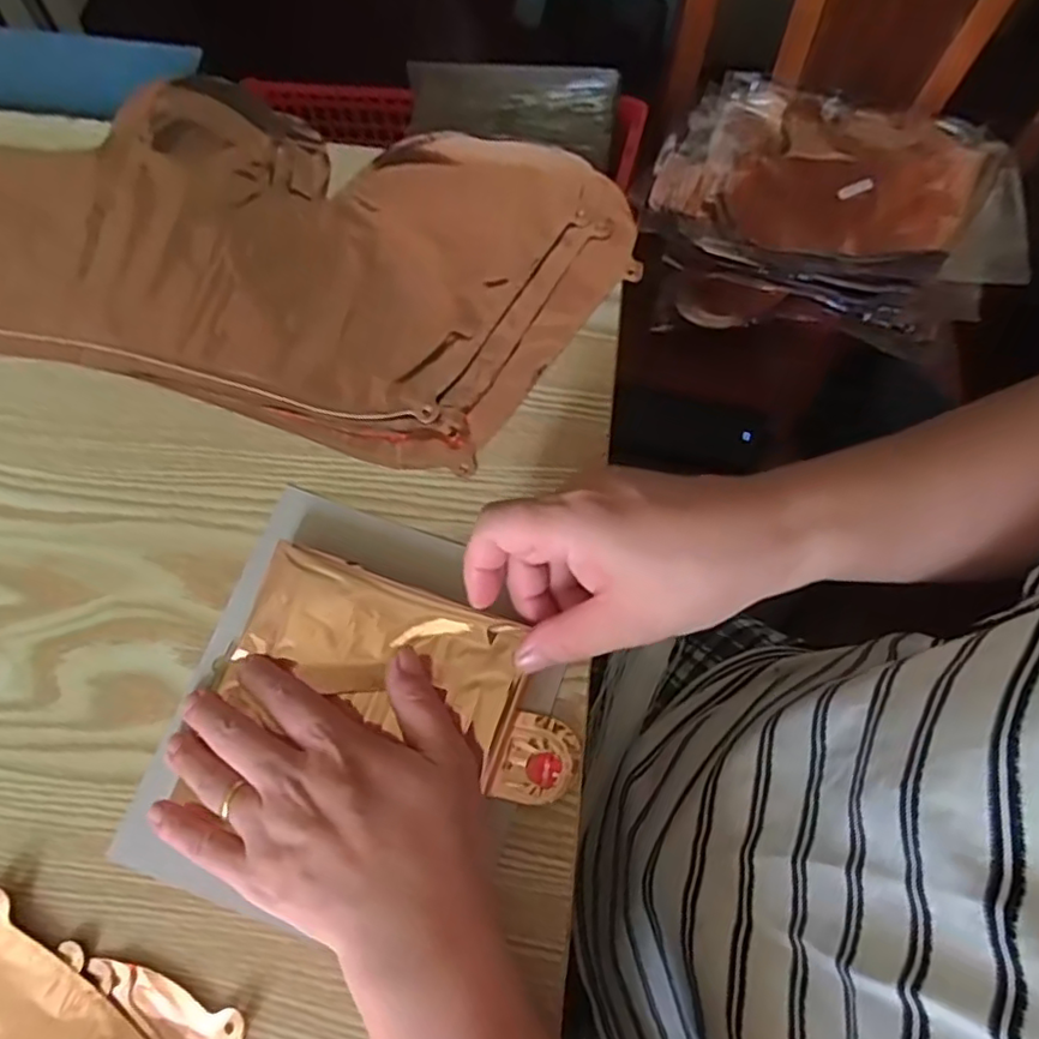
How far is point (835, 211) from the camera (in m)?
0.663
